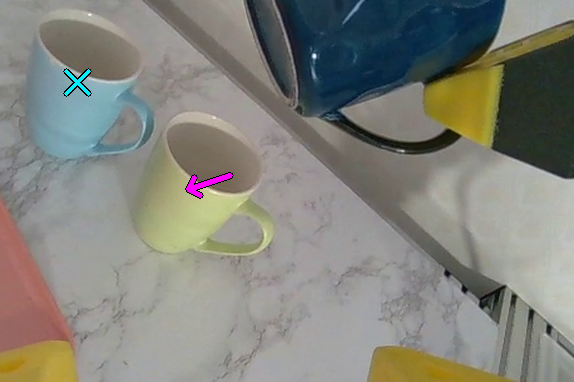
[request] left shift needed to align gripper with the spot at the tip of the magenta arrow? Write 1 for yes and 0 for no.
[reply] 1
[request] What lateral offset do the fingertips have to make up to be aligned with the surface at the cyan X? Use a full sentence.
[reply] Centering the tool tip on the surface at the cyan X calls for a sideways translation of 0.108 meters to the left.
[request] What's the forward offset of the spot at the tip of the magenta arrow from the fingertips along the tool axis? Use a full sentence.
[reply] For the fingertips to be even with the spot at the tip of the magenta arrow, the arm must advance 0.242 meters.
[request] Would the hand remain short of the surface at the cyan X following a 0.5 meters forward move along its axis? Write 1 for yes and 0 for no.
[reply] 0
